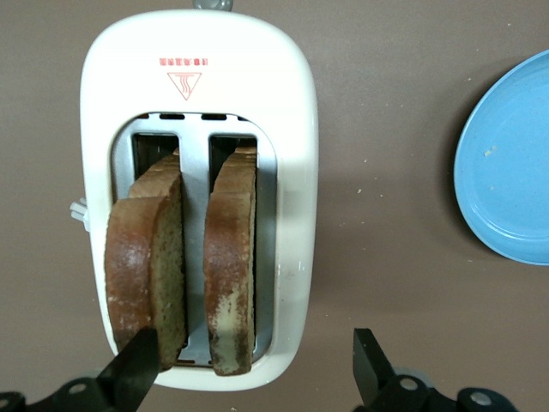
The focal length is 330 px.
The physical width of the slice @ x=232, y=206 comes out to 20 mm.
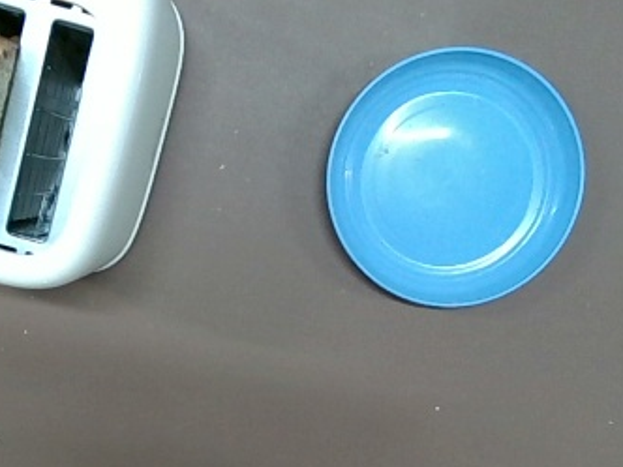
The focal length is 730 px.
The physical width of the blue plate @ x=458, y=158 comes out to 196 mm.
